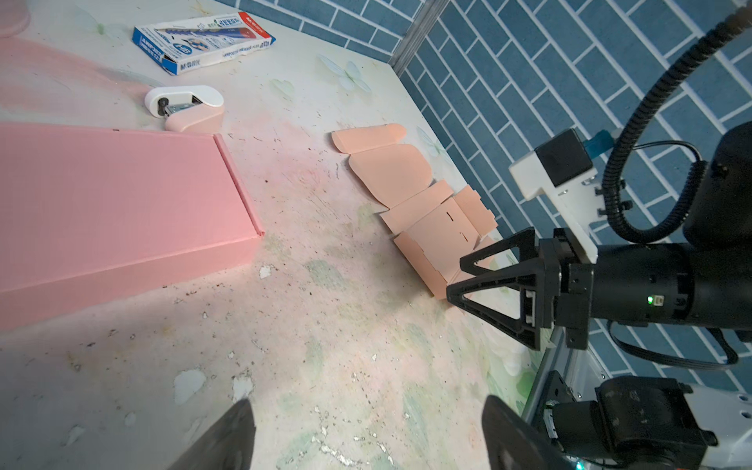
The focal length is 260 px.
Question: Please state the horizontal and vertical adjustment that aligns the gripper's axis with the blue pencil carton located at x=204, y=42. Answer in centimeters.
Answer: The in-plane displacement from the gripper axis to the blue pencil carton located at x=204, y=42 amounts to 19.2 cm left and 16.2 cm up.

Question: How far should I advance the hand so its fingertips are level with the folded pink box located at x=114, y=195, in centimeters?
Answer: Looks like 11.3 cm.

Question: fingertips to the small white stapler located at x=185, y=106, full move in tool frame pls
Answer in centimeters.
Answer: You'd move 17.5 cm left, 9.5 cm up and 23.6 cm forward.

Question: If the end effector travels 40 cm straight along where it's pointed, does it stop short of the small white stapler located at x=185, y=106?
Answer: No.

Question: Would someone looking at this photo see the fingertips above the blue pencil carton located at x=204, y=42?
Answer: No.

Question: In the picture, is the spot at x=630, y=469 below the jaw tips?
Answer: Yes.

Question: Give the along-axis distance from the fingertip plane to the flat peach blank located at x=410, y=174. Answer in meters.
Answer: About 0.440 m.

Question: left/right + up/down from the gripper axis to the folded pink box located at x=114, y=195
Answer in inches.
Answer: To center the folded pink box located at x=114, y=195 on the tool axis, the gripper moves 6.4 in left and 1.7 in up.

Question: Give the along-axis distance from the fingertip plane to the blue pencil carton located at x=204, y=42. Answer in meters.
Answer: Approx. 0.338 m.

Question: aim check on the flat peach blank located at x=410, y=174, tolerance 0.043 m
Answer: No.

